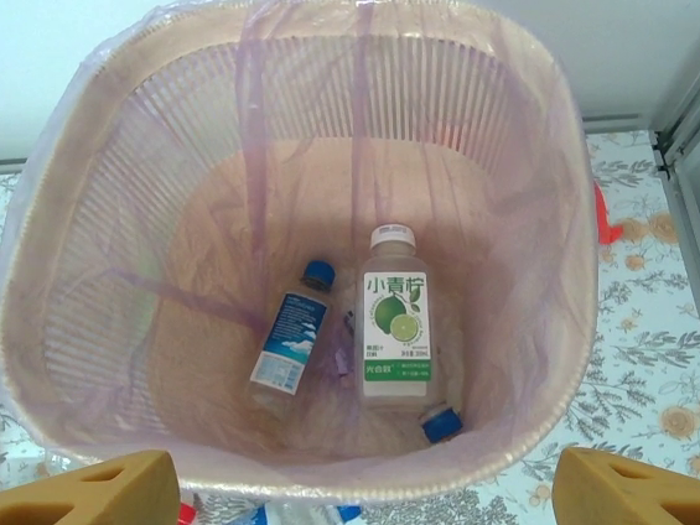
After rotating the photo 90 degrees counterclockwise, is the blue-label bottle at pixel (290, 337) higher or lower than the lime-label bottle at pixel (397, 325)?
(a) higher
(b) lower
(b)
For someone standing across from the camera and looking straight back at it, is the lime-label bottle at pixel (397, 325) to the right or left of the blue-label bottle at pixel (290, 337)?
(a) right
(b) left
(b)
